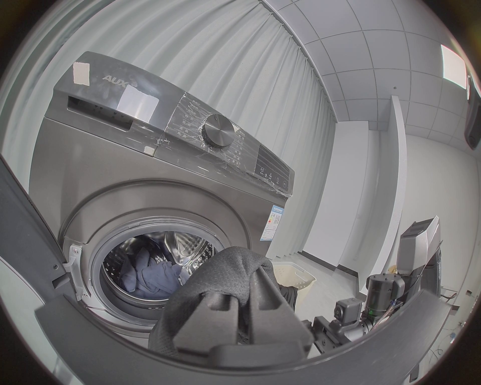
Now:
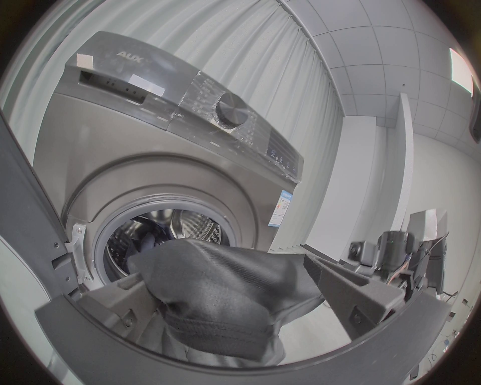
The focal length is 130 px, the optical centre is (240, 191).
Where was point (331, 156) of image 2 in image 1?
[325, 162]
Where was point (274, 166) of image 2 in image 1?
[263, 183]
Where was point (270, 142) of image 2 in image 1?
[259, 160]
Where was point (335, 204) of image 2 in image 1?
[331, 210]
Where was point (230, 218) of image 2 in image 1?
[221, 236]
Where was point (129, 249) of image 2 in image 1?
[125, 264]
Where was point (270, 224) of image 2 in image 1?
[262, 239]
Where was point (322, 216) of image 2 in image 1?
[318, 222]
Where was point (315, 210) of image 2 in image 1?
[311, 217]
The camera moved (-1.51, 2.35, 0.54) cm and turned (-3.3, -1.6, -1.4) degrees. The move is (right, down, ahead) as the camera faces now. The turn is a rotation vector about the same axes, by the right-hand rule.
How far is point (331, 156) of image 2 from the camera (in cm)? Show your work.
Match in image 1: (325, 162)
Lens distortion: too large to triangulate
Depth by eye ≈ 201.3 cm
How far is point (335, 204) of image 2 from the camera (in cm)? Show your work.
Match in image 1: (331, 210)
Lens distortion: too large to triangulate
Depth by eye ≈ 202.3 cm
